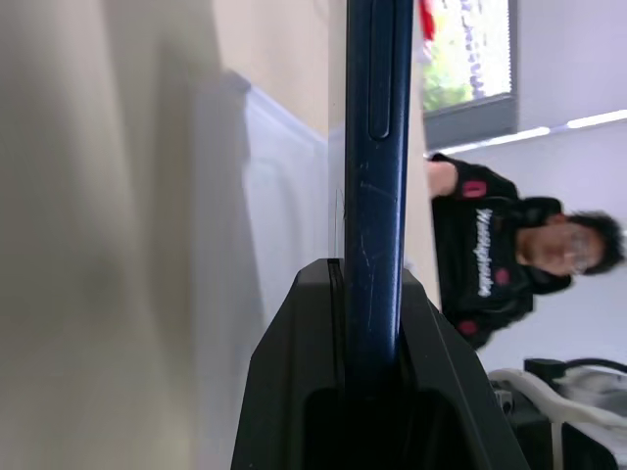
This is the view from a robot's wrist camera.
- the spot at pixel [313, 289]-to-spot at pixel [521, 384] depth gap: 14.1 cm
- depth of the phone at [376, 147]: 6.1 cm
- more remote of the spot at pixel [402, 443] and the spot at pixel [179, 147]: the spot at pixel [179, 147]
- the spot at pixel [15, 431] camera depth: 8.1 cm
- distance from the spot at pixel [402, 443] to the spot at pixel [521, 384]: 19.4 cm
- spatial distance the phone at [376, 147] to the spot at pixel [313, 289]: 3.0 cm
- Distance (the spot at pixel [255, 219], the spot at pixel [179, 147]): 4.4 cm
